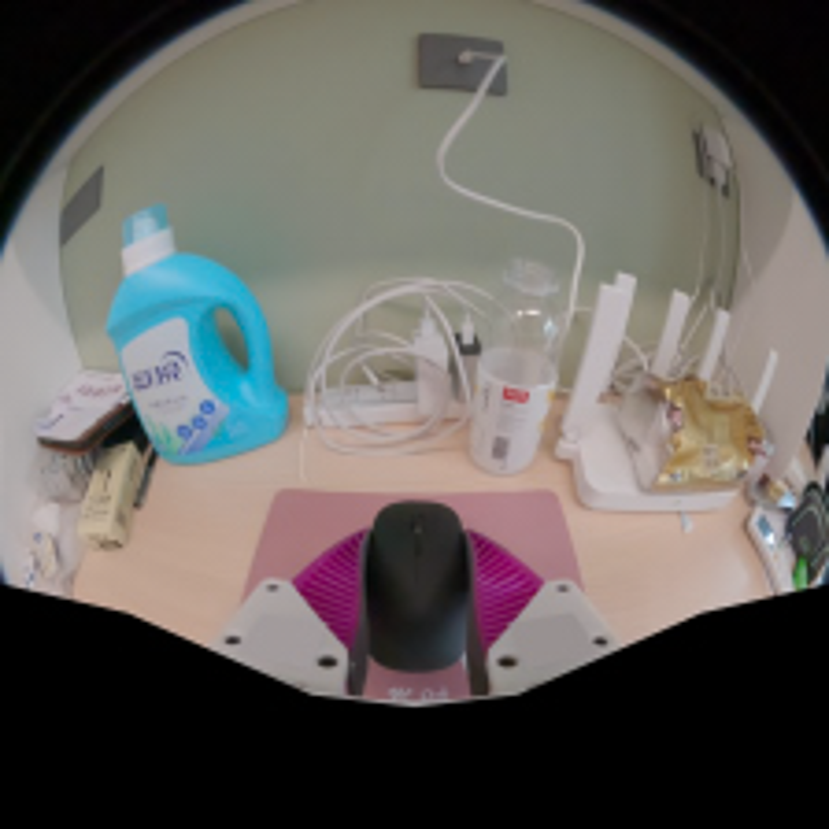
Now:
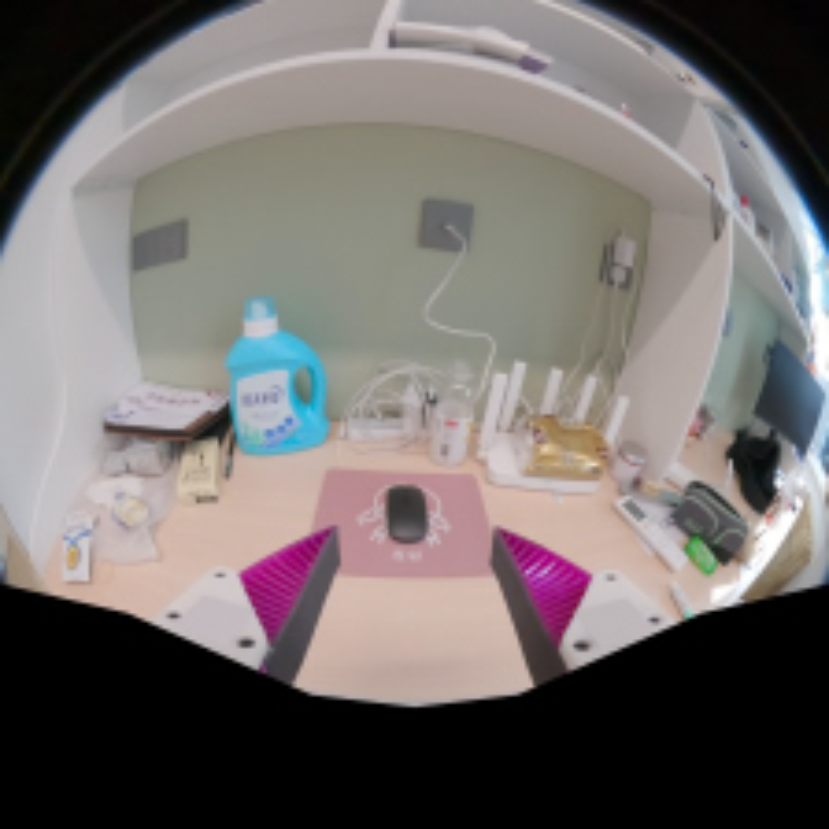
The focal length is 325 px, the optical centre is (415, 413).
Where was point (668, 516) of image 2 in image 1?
[784, 531]
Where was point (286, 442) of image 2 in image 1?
[215, 442]
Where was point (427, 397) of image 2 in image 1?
[459, 343]
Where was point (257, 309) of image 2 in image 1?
[140, 226]
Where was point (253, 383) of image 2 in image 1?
[140, 350]
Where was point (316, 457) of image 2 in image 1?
[265, 464]
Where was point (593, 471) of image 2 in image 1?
[739, 476]
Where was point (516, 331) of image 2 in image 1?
[604, 227]
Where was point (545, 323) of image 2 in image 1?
[645, 221]
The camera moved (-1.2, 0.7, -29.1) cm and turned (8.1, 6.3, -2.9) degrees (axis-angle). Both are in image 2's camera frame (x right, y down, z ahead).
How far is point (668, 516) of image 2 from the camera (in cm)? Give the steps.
Match in image 1: (784, 531)
Lens distortion: too large to triangulate
Depth by eye: about 46.9 cm
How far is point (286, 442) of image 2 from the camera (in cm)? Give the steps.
Match in image 1: (215, 442)
Lens distortion: too large to triangulate
Depth by eye: about 55.2 cm
